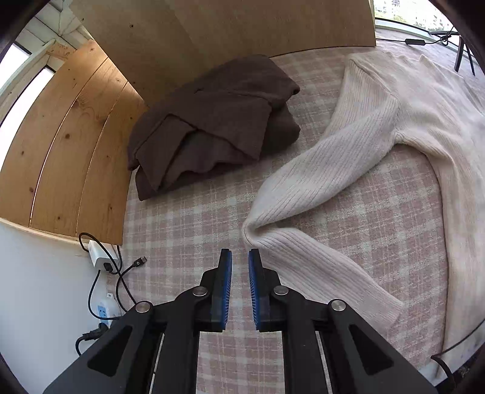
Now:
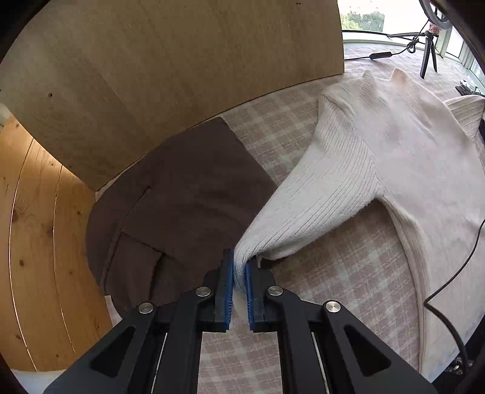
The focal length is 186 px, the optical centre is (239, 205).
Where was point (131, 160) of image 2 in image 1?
[187, 83]
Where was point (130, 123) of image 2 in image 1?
[193, 53]
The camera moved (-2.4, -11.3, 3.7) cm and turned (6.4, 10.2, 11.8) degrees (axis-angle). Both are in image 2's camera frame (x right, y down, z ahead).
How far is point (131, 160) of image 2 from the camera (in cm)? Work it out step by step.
Same point in image 1: (187, 83)
Lens distortion: too large to triangulate
Depth by eye ≈ 29.0 cm
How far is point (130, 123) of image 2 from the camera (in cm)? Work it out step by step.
Same point in image 1: (193, 53)
Lens distortion: too large to triangulate
Depth by eye ≈ 23.8 cm
